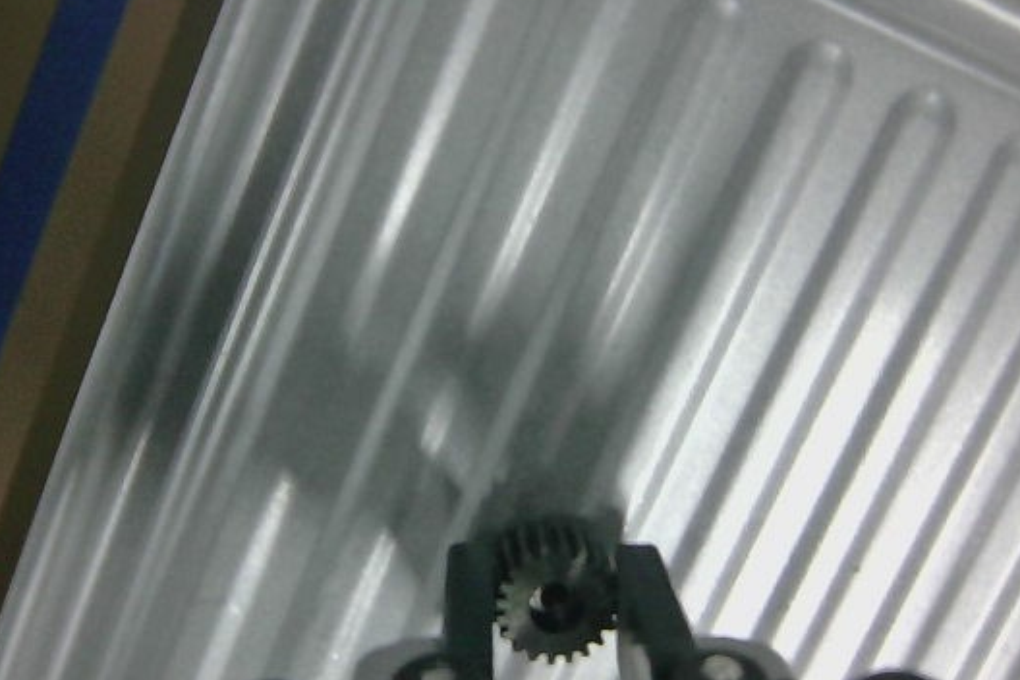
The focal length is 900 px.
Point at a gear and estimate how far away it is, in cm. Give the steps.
Location: (557, 586)
Edges: (556, 520), (556, 657)
Apparent size = 657 - 520 = 137 px
Real size ≈ 2.2 cm
Distance = focal length · real size / apparent size = 900 · 2.2 / 137 = 14.5 cm
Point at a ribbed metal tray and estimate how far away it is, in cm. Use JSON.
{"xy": [634, 167], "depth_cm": 15.4}
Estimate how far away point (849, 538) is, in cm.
16.7
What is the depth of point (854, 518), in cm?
16.6
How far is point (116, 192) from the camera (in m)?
0.149
